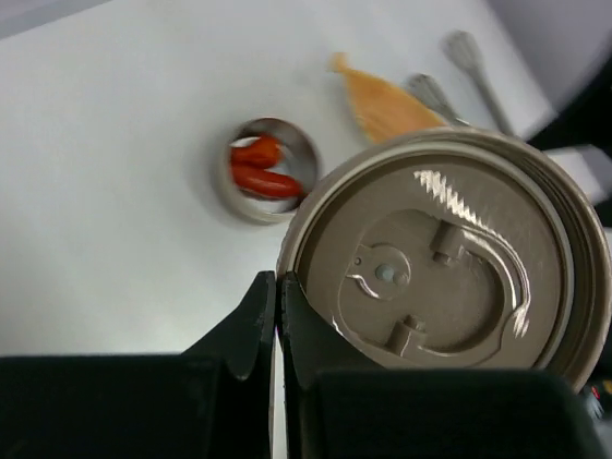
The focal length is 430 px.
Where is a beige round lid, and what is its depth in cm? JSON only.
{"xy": [434, 258], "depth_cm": 14.8}
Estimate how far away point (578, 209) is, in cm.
14.3
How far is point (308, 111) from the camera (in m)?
0.564
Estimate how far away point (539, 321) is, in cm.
14.7
